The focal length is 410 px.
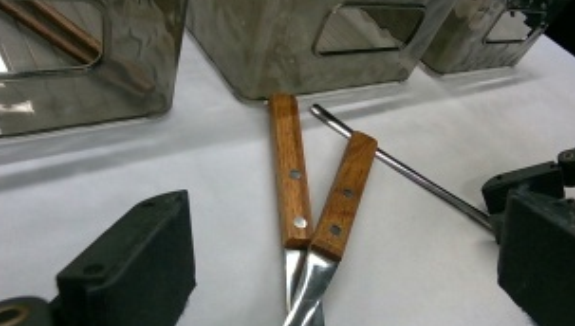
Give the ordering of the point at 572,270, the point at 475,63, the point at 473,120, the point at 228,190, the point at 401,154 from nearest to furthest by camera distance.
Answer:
the point at 572,270 < the point at 228,190 < the point at 401,154 < the point at 473,120 < the point at 475,63

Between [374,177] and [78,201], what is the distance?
141mm

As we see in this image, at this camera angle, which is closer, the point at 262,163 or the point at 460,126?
the point at 262,163

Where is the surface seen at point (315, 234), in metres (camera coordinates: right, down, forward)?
(0.011, 0.028, 0.160)

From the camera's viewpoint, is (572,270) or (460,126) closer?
(572,270)

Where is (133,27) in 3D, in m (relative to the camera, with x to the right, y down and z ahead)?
(-0.058, -0.051, 0.161)

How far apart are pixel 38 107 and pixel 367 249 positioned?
0.479 feet

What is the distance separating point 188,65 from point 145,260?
0.608 feet

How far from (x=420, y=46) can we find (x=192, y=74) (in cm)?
15.4

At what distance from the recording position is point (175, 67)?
189 mm

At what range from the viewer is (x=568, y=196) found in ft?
0.90

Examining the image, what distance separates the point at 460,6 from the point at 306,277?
0.810ft

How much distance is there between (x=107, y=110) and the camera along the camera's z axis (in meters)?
0.18

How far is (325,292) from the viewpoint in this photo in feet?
0.53

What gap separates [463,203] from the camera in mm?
224

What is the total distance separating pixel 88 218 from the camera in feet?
0.51

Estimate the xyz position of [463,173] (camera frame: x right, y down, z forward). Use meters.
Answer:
(0.111, 0.007, 0.251)

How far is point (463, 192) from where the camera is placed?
9.33 inches

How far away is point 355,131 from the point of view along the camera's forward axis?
229mm

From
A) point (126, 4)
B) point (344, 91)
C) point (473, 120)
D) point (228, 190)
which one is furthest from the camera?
point (473, 120)

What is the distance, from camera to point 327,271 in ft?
0.50

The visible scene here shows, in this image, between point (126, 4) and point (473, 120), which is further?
point (473, 120)

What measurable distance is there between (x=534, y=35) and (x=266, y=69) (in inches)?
11.63
